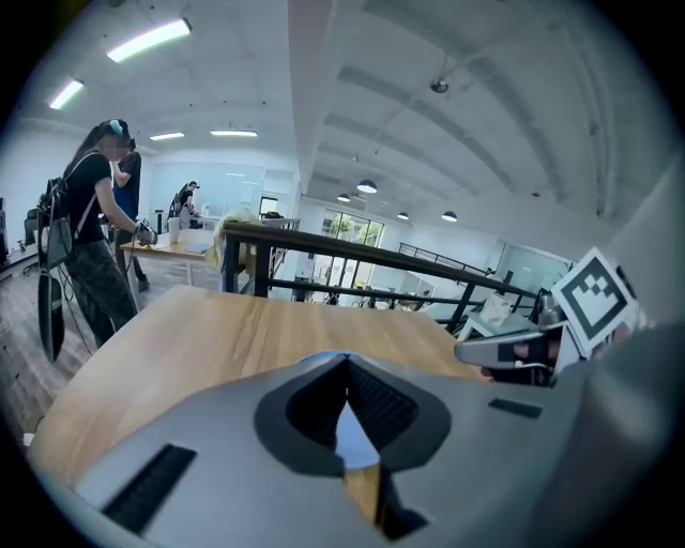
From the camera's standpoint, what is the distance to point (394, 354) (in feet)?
1.479

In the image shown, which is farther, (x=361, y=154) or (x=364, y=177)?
(x=364, y=177)

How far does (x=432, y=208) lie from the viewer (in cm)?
562.7

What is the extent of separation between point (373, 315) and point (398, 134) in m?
4.011

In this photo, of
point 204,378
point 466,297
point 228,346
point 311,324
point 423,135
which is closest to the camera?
point 204,378

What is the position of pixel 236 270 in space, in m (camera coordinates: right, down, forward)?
(-0.486, -0.024, 0.661)

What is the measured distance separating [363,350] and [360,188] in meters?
4.012

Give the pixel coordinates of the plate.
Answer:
[354, 437]

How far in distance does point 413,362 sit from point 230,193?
17.103 feet

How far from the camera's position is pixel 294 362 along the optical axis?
0.350 metres

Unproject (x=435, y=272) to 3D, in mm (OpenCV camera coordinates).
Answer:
(538, -17, 858)

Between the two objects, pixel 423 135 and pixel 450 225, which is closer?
pixel 423 135

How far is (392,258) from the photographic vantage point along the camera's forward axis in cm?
76.5

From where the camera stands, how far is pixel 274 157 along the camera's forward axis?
143.85 inches

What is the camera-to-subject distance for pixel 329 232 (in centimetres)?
619.2

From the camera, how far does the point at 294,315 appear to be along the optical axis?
0.535m

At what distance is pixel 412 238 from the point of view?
651.9 cm

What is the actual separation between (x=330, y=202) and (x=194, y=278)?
17.472ft
